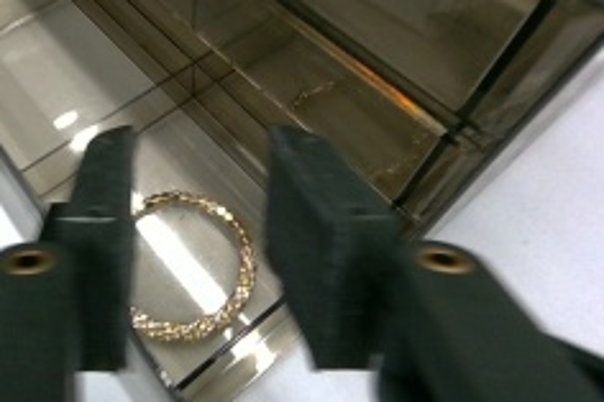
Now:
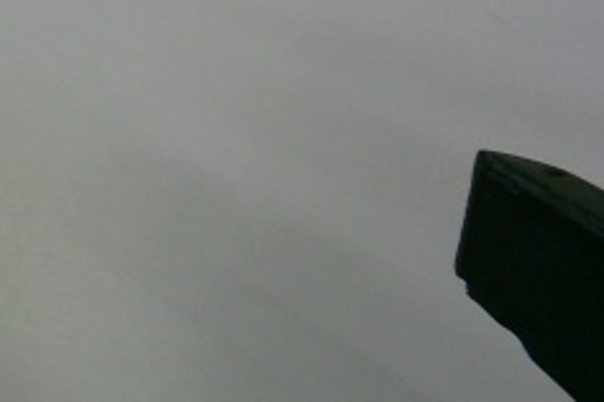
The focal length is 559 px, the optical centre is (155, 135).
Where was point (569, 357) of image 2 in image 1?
on the gripper
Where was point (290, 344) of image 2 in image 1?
out of view
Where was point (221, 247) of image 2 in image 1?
out of view
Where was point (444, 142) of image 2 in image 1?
out of view
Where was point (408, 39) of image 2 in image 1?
out of view
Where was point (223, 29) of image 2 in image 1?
out of view
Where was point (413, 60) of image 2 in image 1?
out of view
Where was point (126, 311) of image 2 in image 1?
out of view
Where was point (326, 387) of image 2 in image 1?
out of view
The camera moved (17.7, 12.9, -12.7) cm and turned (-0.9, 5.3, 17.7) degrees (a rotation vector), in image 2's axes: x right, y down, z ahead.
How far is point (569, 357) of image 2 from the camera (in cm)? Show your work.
Same point in image 1: it moves with the camera, so can't triangulate
Depth by eye ≈ 7.2 cm
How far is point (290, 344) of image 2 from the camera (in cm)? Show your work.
Same point in image 1: out of view, so can't triangulate
Depth by eye ≈ 15.7 cm
